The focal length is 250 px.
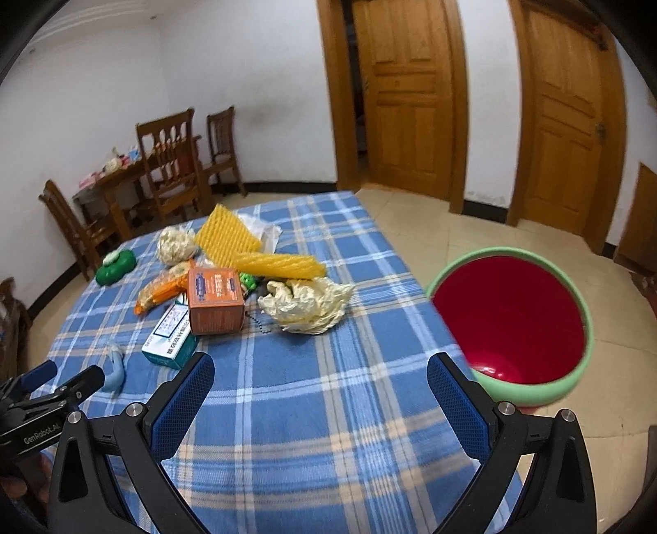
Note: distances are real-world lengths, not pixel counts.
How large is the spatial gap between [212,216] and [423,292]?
0.260 m

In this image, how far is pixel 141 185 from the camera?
2092 millimetres

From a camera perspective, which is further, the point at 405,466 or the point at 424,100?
the point at 424,100

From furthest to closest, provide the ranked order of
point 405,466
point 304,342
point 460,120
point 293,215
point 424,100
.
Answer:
point 424,100, point 460,120, point 293,215, point 304,342, point 405,466

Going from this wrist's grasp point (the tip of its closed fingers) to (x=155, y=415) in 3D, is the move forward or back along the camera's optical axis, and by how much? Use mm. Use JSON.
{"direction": "back", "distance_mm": 70}

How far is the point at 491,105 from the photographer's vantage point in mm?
1030

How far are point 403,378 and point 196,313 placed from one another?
0.567ft

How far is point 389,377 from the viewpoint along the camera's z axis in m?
0.177

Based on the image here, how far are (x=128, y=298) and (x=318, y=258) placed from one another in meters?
0.291

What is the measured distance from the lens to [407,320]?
0.219 m

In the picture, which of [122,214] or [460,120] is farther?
[460,120]

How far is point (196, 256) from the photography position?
360 mm

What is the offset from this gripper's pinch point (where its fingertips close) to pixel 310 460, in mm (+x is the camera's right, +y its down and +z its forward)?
(-10, 80, 5)

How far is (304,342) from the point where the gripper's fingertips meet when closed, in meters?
0.089

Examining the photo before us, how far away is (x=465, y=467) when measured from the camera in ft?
0.360

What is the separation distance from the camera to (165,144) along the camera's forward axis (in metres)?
1.104

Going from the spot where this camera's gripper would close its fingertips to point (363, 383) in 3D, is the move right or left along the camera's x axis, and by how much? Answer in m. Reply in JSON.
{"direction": "right", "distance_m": 0.028}

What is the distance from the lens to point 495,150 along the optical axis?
3.980 feet

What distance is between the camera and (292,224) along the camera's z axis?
39.9 cm

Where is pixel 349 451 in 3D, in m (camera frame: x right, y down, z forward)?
(0.017, 0.110, 0.136)

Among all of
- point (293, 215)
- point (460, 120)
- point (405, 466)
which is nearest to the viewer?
point (405, 466)

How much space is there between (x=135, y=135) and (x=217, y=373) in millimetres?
3071

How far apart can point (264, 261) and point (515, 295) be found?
37.9 cm

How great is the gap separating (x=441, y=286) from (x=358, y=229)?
0.144 m

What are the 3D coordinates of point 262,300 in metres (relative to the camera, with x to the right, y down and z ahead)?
(-0.049, 0.016, 0.201)

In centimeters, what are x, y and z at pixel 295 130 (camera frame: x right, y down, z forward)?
(-22.9, -122.4, 179.9)

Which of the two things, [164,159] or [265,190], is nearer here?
[164,159]
